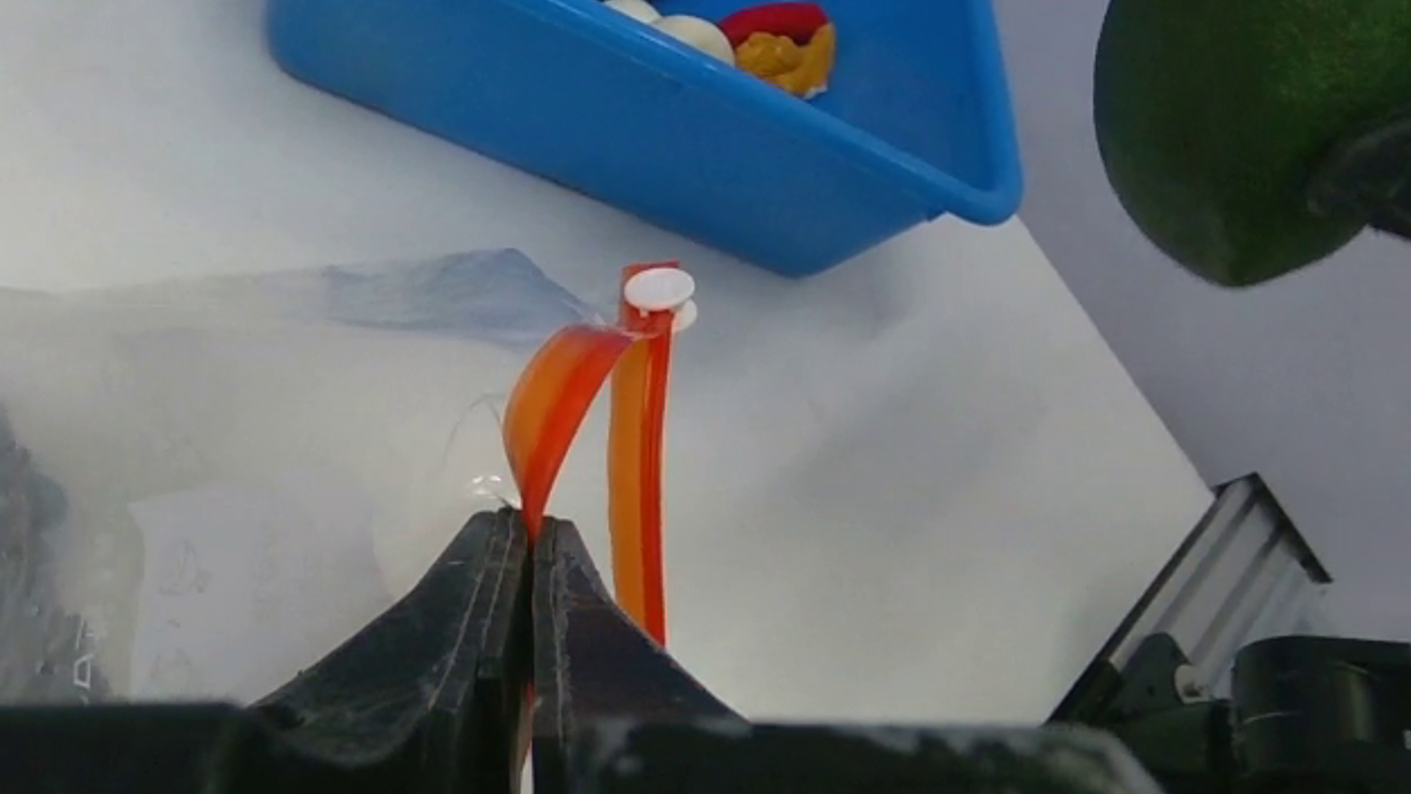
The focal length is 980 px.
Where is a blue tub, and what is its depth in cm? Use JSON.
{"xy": [413, 23], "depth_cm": 40.7}
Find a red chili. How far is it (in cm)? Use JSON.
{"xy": [792, 19], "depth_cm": 61.6}
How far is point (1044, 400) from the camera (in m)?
0.640
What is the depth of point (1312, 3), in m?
0.159
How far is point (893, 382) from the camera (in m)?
0.577
